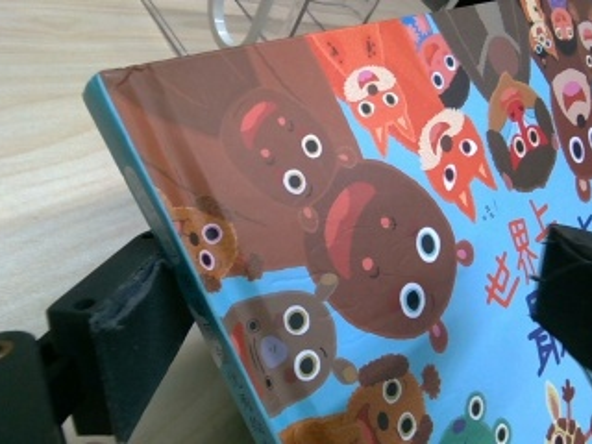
Operator: What is the distance between the cover at x=385, y=230 and pixel x=537, y=265, measured point to point? Tell me briefly.
Robot: About 6.7 centimeters apart.
Operator: How long would a straight line from pixel x=246, y=132 to pixel x=78, y=308 be? Answer in a sentence.
Robot: My estimate is 4.3 centimeters.
Operator: Judging from the image, how far is pixel x=476, y=217 from pixel x=93, y=385? Tell me briefly.
Robot: Best guess: 9.7 centimeters.
Operator: Find out if pixel x=78, y=308 is farther than 4 centimeters from the camera
Robot: Yes.
Operator: Say which is nearer to the lens: pixel x=93, y=385 or pixel x=476, y=217. Answer in a sentence.
Robot: Pixel x=93, y=385 is nearer.
Operator: The cover at x=385, y=230 — depth? Answer in a sentence.
Robot: It's 9.3 centimeters away.
Operator: Give me the range from the camera to pixel x=574, y=345. Tell me briefly.
Robot: Looks like 7.9 centimeters.
Operator: How far away does pixel x=537, y=265 sit from the point where this was shot? Answer in a sentence.
Robot: It's 12.4 centimeters away.
